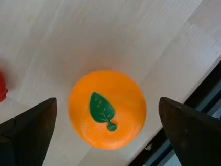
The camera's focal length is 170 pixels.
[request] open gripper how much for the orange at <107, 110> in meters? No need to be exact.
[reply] 0.04
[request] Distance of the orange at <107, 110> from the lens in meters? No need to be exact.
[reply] 0.08
